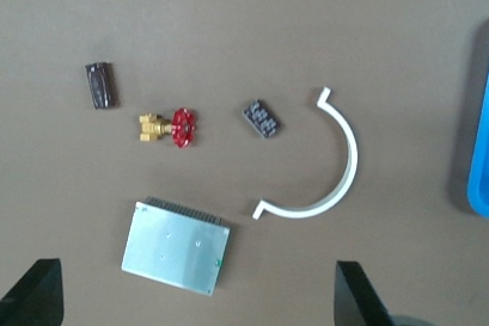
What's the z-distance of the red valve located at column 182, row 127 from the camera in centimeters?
60.0 centimeters from the camera.
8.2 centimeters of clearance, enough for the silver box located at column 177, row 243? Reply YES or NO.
NO
